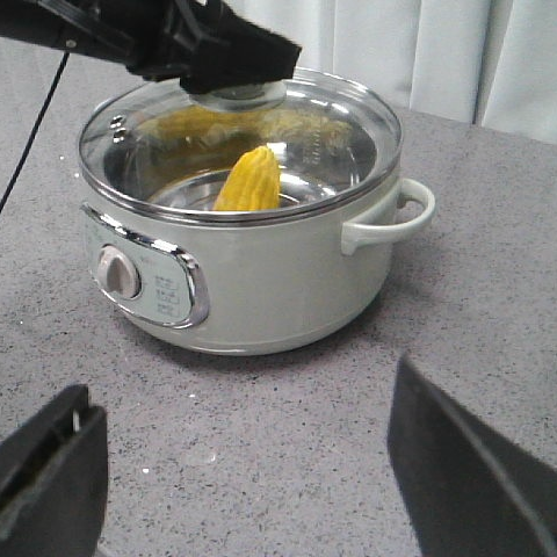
Q1. What is the lateral distance, with direction, from the gripper tips to the lid at x=160, y=147?
A1. 70 millimeters to the left.

Q2. I need to center on the silver knob. Shift left or right?
A2. Left.

Q3. Tell me if the tool tip is pointed at the corn at x=251, y=188 with no more than 20 millimeters of miss.
A3. No.

Q4. How far does the arm still need to advance before the fingertips are even with the pot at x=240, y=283?
A4. 238 millimeters.

